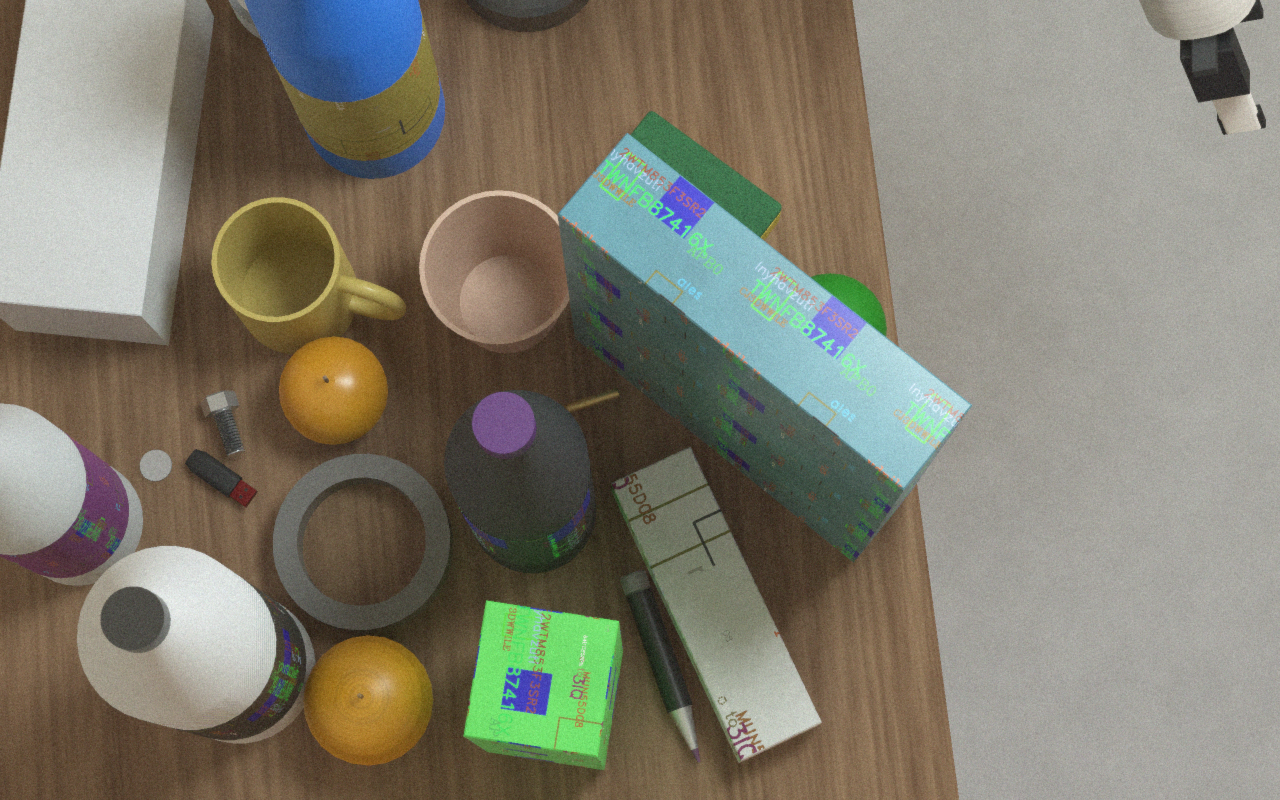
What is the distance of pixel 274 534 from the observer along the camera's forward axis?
143.9 centimetres

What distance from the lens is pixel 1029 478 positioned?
7.164ft

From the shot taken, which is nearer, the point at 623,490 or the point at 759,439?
the point at 759,439

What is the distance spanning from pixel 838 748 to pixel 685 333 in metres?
0.334

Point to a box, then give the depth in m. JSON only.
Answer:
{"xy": [715, 605], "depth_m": 1.416}

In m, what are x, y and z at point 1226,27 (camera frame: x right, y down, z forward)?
(0.302, -0.192, 1.257)

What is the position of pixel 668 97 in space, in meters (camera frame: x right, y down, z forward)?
(0.018, -0.187, 1.512)

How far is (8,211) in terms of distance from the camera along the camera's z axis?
4.642 ft

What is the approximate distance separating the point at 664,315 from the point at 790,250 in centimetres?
28.7

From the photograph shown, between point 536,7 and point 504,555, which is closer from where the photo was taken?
point 504,555

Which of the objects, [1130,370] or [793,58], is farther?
[1130,370]

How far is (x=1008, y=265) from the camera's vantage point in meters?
2.220

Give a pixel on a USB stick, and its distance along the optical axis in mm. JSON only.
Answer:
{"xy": [220, 477], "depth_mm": 1460}

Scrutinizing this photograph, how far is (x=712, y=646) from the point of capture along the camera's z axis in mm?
1411

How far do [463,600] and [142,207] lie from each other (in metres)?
0.297

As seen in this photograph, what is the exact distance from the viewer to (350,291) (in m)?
1.409

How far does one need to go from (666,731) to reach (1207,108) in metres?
1.058

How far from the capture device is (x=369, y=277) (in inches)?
58.75

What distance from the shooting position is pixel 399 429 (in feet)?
4.838
